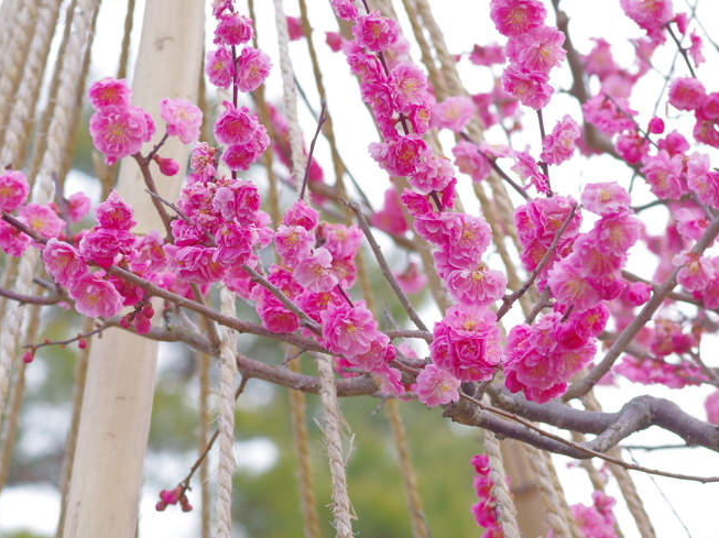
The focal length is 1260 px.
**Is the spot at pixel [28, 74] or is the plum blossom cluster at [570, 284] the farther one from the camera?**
spot at pixel [28, 74]

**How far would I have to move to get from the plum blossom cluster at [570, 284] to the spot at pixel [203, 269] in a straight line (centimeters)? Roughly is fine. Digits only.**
16

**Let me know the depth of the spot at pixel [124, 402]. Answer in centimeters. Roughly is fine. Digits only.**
69

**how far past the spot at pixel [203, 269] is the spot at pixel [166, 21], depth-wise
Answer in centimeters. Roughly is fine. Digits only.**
23

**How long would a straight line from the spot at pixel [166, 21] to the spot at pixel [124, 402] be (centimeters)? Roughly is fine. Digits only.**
25

